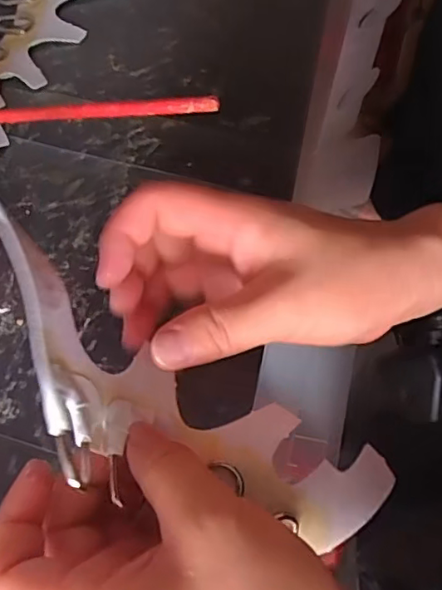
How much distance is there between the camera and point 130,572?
0.165m

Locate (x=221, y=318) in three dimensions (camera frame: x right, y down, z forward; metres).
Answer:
(0.000, 0.008, 0.202)

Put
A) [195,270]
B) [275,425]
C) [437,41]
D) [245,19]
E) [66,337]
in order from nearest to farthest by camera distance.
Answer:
[66,337], [275,425], [195,270], [245,19], [437,41]

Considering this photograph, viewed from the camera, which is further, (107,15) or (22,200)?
(107,15)

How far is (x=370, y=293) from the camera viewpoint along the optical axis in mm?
207

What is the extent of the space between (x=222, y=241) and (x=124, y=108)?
0.226 feet

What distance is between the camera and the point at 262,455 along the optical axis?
218 mm

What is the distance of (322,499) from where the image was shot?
0.230 meters

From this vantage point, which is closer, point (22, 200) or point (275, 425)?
point (275, 425)

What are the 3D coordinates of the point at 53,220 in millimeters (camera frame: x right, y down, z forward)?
(-98, -43, 318)

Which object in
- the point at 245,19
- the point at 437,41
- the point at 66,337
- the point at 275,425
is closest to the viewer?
the point at 66,337

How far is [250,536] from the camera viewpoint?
161mm

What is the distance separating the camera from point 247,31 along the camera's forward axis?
1.336ft

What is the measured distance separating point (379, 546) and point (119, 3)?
401 mm

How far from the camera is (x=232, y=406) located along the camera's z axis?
0.913 feet

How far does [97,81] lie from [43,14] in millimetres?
86

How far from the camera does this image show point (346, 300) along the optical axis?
0.205 m

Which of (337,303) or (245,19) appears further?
(245,19)

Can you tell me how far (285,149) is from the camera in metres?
0.363

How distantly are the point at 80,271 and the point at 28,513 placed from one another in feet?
0.478

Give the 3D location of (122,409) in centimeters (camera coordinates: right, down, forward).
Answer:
(-3.7, 4.3, 21.0)

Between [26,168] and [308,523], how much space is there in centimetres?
25.4
